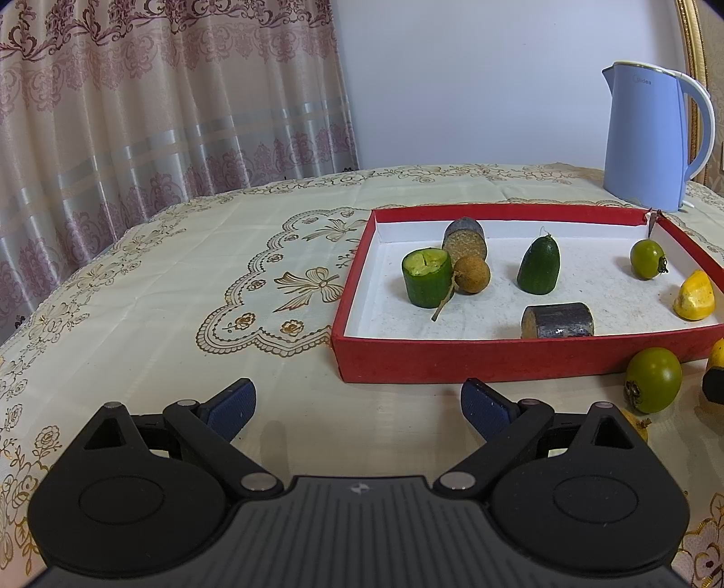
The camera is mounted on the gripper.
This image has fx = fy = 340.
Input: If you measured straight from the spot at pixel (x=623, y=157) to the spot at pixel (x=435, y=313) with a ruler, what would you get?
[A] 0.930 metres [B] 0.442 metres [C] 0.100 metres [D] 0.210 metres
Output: [B] 0.442 metres
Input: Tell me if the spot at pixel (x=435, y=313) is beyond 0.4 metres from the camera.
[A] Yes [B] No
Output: [B] No
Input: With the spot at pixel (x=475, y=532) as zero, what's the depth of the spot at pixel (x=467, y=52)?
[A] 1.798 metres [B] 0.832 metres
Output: [B] 0.832 metres
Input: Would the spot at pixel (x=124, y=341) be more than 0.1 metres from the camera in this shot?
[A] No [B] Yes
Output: [B] Yes
